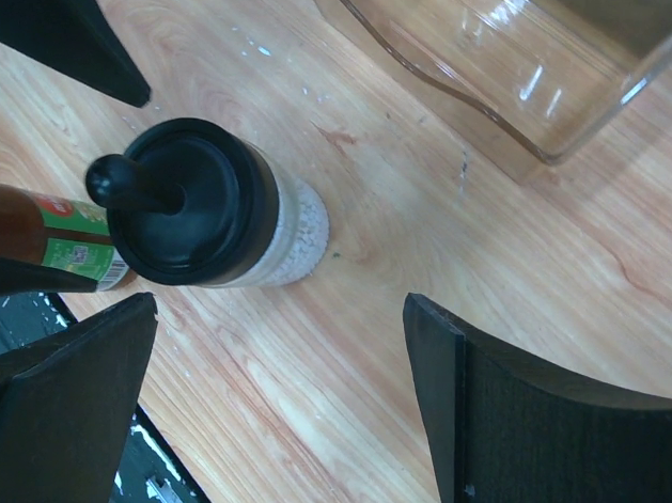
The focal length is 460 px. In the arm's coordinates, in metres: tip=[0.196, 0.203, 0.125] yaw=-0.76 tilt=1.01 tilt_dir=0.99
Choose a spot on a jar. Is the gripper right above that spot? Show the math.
Jar: pixel (206, 209)
Where the gripper would land: (340, 302)
Offset right in the image ~ -0.026 m
Offset up in the image ~ 0.032 m
Image right, in the arm's axes = (cos(yaw), sin(yaw)) = (cos(-0.76), sin(-0.76)) = (0.725, -0.689)
Image up, in the arm's axes = (-sin(yaw), cos(yaw)) = (0.689, 0.725)
Move = offset right * image right + offset up * image up = -0.026 * (0.725, -0.689) + 0.032 * (0.689, 0.725) = (0.003, 0.041) m
New position = tip + move = (0.196, 0.203) + (0.003, 0.041) = (0.199, 0.244) m
Distance to move = sqrt(0.003**2 + 0.041**2) = 0.041 m
Lined up (within 0.02 m)? 0.041 >= 0.02, so no
